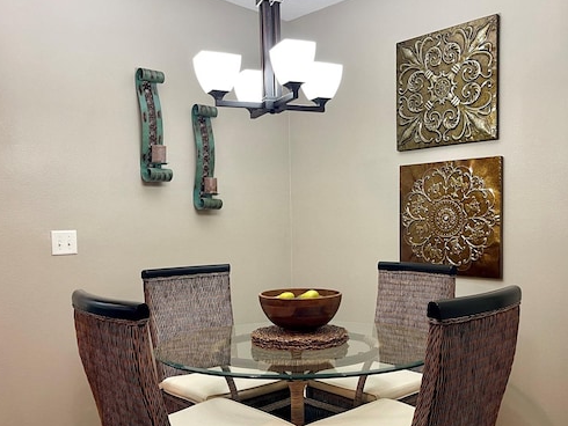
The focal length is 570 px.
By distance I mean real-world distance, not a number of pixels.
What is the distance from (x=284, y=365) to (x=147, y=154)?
176 centimetres

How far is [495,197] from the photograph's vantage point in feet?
9.12

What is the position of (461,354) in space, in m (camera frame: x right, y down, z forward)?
(0.45, 0.36, 1.39)

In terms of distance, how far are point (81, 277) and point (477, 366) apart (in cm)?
215

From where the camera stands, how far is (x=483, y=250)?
2820mm

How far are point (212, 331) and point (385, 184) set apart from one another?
142cm

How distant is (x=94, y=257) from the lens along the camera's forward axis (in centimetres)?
300

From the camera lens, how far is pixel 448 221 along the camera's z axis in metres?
2.97

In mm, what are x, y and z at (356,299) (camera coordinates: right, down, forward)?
(457, 545, 3535)

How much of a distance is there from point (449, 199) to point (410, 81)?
2.33 feet

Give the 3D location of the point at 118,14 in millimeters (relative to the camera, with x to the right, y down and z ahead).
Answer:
(-881, -1062, 3148)

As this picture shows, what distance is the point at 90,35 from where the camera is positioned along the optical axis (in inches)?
119

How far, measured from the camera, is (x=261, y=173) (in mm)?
3815

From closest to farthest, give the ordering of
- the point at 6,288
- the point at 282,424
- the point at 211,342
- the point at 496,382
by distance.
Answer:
the point at 496,382 → the point at 282,424 → the point at 211,342 → the point at 6,288

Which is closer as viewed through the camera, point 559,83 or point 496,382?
point 496,382

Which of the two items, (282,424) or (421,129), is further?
(421,129)

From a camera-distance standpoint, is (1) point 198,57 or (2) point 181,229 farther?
(2) point 181,229

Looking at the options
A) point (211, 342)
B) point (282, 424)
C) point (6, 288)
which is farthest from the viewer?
point (6, 288)

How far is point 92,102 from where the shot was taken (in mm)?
3024

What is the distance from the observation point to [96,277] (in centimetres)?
300

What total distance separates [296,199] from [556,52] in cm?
191

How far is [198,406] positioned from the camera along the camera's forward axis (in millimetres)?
2096

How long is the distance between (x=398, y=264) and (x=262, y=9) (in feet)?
4.45
